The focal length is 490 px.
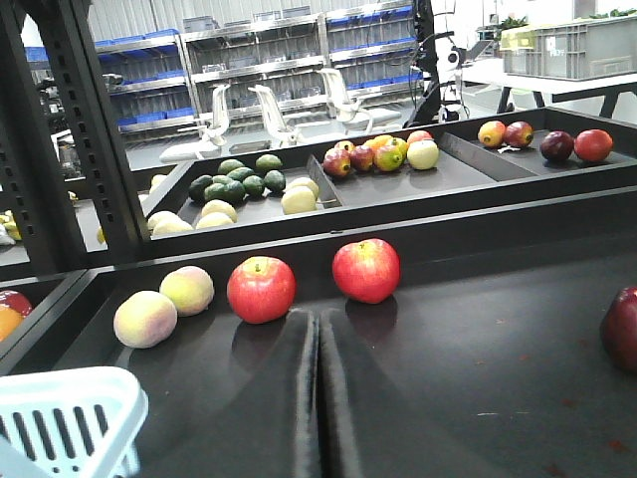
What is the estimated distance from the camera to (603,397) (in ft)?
1.581

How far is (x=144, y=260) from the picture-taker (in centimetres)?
88.4

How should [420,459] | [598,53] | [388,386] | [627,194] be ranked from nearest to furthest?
[420,459] → [388,386] → [627,194] → [598,53]

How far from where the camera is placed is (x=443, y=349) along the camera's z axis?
23.44 inches

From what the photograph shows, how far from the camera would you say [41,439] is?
377 mm

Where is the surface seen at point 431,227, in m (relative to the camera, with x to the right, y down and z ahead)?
(0.189, 0.006, 0.810)

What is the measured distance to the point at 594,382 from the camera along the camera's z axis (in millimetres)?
504

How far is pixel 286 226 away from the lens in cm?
91.6

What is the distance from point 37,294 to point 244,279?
1.273 feet

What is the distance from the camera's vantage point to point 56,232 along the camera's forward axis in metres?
0.850

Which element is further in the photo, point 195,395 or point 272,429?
point 195,395

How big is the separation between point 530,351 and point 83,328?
61.0 centimetres

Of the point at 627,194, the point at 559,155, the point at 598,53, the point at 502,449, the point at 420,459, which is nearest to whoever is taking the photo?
the point at 420,459

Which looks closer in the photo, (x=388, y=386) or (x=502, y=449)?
(x=388, y=386)

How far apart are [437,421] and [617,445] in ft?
0.501

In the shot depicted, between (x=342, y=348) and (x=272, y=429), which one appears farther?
(x=342, y=348)

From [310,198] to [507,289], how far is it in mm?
469

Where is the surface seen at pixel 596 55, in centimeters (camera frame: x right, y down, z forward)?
(111.0, -66.7, 196.3)

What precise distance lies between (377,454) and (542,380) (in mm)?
526

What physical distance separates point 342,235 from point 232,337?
0.242 meters

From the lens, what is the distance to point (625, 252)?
0.758m

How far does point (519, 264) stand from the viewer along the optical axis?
0.774m

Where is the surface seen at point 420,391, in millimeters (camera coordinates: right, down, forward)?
(112, 180, 529)
